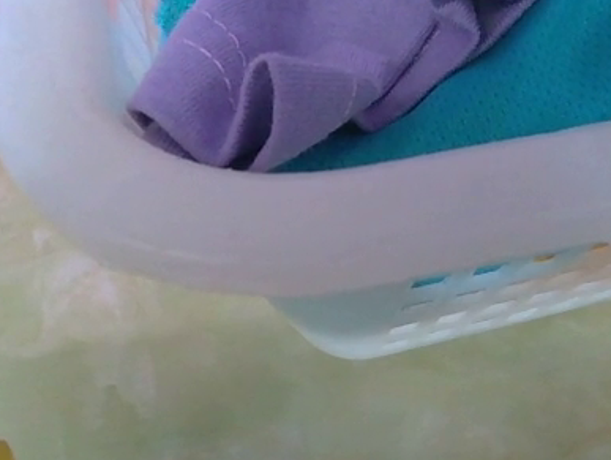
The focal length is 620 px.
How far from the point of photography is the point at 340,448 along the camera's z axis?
5.89 inches

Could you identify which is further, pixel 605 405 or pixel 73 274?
pixel 73 274

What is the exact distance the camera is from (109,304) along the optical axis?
0.179m

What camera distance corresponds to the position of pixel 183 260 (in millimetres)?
65

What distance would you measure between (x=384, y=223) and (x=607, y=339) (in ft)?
0.407

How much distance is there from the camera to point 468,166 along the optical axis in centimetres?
6.9

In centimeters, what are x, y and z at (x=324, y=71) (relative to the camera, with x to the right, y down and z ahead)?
(0.2, -2.1, 8.0)

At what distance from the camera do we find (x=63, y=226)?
67 mm

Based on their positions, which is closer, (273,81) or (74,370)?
(273,81)

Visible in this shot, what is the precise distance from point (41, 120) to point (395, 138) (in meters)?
0.050

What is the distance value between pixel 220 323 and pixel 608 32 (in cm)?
12.1

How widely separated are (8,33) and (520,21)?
73 millimetres

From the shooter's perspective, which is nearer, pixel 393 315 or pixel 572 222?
pixel 572 222

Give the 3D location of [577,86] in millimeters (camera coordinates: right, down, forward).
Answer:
(40, -21, 90)

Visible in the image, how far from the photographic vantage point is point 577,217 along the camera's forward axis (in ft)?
0.221

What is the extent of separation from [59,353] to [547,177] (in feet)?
0.474

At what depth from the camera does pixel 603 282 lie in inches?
5.68

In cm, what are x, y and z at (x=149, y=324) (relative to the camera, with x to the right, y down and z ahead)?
(-4.4, 2.7, 17.4)

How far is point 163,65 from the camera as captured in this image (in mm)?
81

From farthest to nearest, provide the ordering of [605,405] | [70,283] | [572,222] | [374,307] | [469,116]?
[70,283] > [605,405] > [374,307] > [469,116] > [572,222]

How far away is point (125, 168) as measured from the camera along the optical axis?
0.068 metres

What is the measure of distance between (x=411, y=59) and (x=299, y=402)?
9.6 centimetres

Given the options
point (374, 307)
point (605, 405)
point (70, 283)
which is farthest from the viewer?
point (70, 283)
